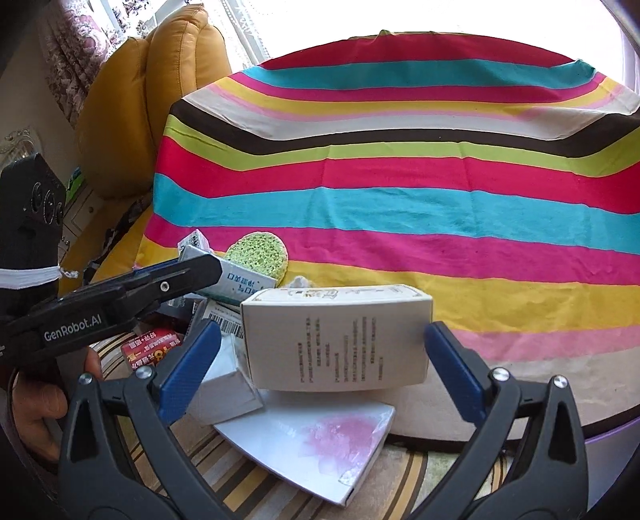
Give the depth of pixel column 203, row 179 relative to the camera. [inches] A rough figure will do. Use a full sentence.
Seen from the camera, pixel column 203, row 179 lies at a depth of 15 inches.

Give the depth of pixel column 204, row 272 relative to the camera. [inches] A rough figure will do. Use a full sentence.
Seen from the camera, pixel column 204, row 272 lies at a depth of 5 inches.

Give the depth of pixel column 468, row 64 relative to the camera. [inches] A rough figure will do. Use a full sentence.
Seen from the camera, pixel column 468, row 64 lies at a depth of 13 inches.

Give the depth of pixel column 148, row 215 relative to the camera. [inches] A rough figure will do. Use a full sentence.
Seen from the camera, pixel column 148, row 215 lies at a depth of 16 inches.

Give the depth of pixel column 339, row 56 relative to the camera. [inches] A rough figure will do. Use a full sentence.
Seen from the camera, pixel column 339, row 56 lies at a depth of 17 inches.

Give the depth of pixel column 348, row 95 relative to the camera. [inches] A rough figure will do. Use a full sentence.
Seen from the camera, pixel column 348, row 95 lies at a depth of 18 inches.

